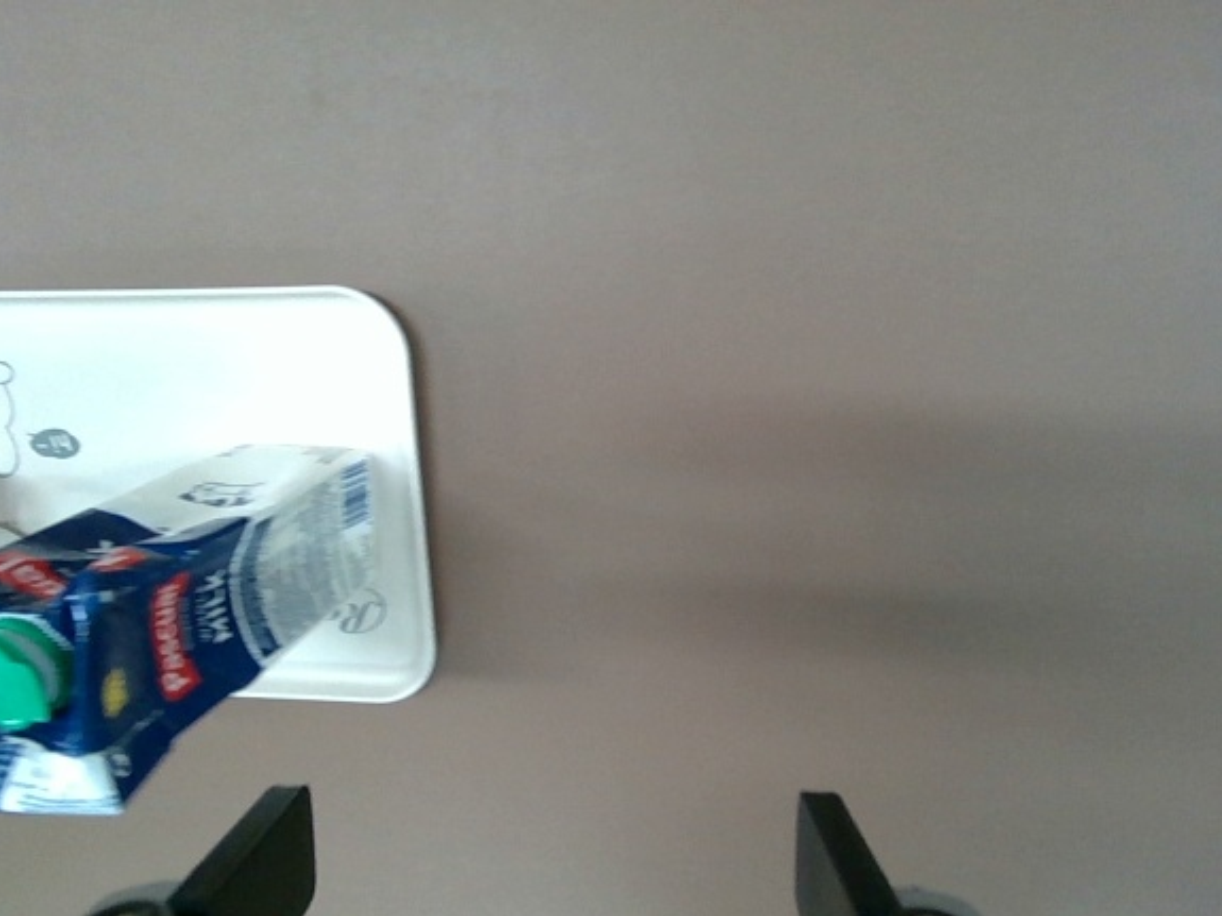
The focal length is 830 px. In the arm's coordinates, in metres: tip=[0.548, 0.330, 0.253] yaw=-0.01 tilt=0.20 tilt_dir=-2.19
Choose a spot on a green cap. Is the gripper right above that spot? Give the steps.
Green cap: at (9, 668)
Where the gripper would land: (648, 492)
Error right in the picture ≈ -0.168 m
Error up in the picture ≈ -0.002 m
Picture right, in the arm's axes = (cos(yaw), sin(yaw)) = (cos(-0.01), sin(-0.01)) = (1.000, -0.010)
Picture up, in the arm's axes = (-sin(yaw), cos(yaw)) = (0.010, 1.000)
Move = error right × picture right + error up × picture up = -0.168 × (1.000, -0.010) + (-0.002) × (0.010, 1.000) = (-0.168, 0.000) m
Goal = tip + move = (0.548, 0.330) + (-0.168, 0.000) = (0.380, 0.330) m
Length of the move = √((-0.168)² + 0.000²) = 0.168 m
Lined up (within 0.02 m)? 0.168 ≥ 0.02, so no
